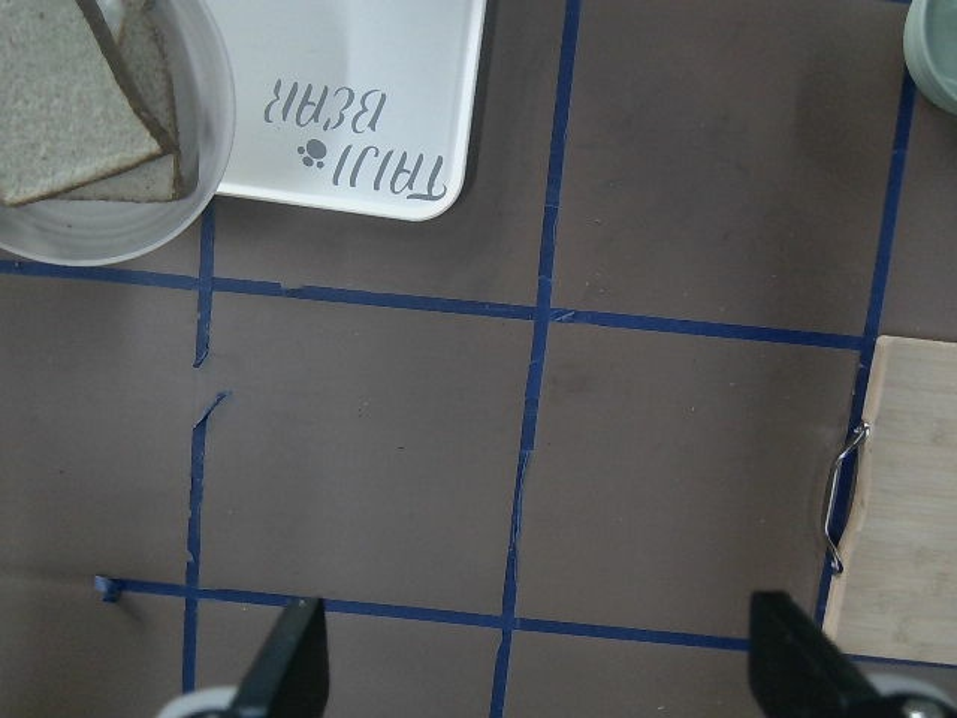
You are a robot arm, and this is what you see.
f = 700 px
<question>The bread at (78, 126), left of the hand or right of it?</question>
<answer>Left.</answer>
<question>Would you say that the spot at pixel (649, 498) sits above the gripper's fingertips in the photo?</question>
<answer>Yes.</answer>
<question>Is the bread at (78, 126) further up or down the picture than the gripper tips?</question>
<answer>Up.</answer>
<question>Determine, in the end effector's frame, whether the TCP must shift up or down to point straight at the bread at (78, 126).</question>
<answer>Up.</answer>
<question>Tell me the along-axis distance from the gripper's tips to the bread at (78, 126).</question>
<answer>214 millimetres.</answer>
